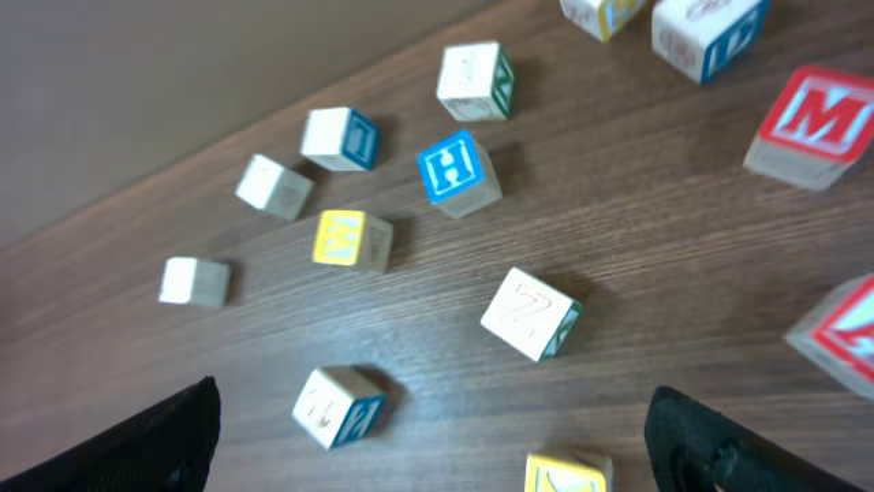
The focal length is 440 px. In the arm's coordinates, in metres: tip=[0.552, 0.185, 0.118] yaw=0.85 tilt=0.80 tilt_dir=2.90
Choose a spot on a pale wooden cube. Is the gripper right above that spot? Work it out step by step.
Pale wooden cube: pixel (195, 278)
Where the gripper would land: (552, 385)
Error right in the picture ~ -0.229 m
Error up in the picture ~ 0.064 m
Picture right, in the arm's axes = (cos(yaw), sin(yaw)) = (cos(0.85), sin(0.85)) = (0.660, 0.751)
Picture up, in the arm's axes = (-sin(yaw), cos(yaw)) = (-0.751, 0.660)
Move = error right * picture right + error up * picture up = -0.229 * (0.660, 0.751) + 0.064 * (-0.751, 0.660) = (-0.199, -0.130) m
New position = tip + move = (0.552, 0.185) + (-0.199, -0.130) = (0.353, 0.055) m
Length of the move = sqrt((-0.199)**2 + (-0.130)**2) = 0.238 m
Lined up (within 0.02 m)? 0.238 >= 0.02, so no
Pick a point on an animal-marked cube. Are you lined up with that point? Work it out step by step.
Animal-marked cube: pixel (342, 401)
Where the gripper would land: (552, 385)
Error right in the picture ~ -0.098 m
Error up in the picture ~ -0.009 m
Picture right, in the arm's axes = (cos(yaw), sin(yaw)) = (cos(0.85), sin(0.85)) = (0.660, 0.751)
Picture up, in the arm's axes = (-sin(yaw), cos(yaw)) = (-0.751, 0.660)
Move = error right * picture right + error up * picture up = -0.098 * (0.660, 0.751) + (-0.009) * (-0.751, 0.660) = (-0.058, -0.080) m
New position = tip + move = (0.552, 0.185) + (-0.058, -0.080) = (0.494, 0.105) m
Length of the move = sqrt((-0.058)**2 + (-0.080)**2) = 0.099 m
Lined up (within 0.02 m)? 0.099 >= 0.02, so no
